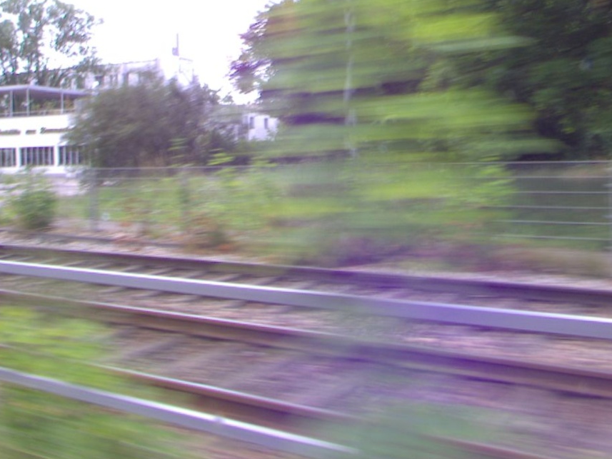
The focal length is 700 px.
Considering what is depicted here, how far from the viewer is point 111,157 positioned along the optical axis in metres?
23.4

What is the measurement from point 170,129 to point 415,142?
67.2 ft

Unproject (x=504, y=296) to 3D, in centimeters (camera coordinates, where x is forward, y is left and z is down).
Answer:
(780, -220, 71)

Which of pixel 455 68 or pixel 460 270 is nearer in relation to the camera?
pixel 460 270

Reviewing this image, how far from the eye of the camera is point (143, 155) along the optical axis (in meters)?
24.4

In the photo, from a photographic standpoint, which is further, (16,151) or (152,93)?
(16,151)

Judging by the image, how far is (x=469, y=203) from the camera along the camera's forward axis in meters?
1.78

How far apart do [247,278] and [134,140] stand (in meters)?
14.0

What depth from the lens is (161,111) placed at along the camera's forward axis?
21.6m

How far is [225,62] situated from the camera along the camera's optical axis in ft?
91.0

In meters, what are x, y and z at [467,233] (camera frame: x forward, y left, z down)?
(2.02, -0.47, 0.01)

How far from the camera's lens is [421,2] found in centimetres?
201

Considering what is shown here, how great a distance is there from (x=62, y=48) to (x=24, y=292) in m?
73.5

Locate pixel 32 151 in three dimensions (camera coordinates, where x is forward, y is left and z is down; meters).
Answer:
(57.67, 22.42, -6.14)

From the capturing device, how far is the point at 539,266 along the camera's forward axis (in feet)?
29.8

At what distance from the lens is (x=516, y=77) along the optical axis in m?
15.2

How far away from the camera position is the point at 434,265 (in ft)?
32.0

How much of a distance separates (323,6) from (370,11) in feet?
0.46

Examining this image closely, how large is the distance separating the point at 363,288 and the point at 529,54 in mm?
7464

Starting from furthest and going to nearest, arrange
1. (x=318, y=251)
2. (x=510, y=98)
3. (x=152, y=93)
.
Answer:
(x=152, y=93)
(x=510, y=98)
(x=318, y=251)

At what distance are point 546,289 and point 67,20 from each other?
233 ft

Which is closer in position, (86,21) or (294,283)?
(294,283)

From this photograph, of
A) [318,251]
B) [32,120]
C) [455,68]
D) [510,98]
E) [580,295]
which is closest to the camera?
[580,295]
